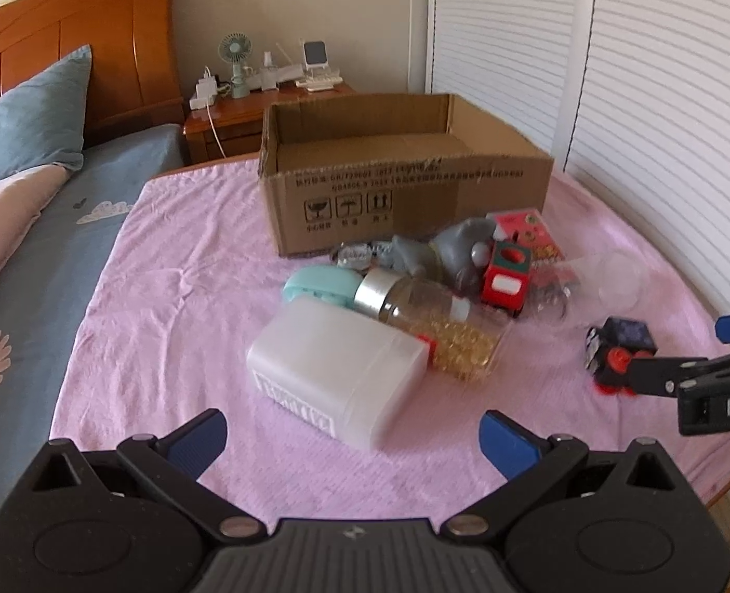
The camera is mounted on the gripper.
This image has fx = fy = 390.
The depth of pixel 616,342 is 8 in.
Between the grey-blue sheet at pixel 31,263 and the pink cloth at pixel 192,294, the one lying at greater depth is the grey-blue sheet.
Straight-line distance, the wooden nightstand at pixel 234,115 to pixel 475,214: 31 in.
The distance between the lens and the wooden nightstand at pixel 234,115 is 34 in.
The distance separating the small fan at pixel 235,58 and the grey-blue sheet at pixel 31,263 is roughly 31 in.
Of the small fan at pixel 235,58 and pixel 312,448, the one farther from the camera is the small fan at pixel 235,58.
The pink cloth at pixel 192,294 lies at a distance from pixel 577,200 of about 16 in.
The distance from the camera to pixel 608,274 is 12 in.
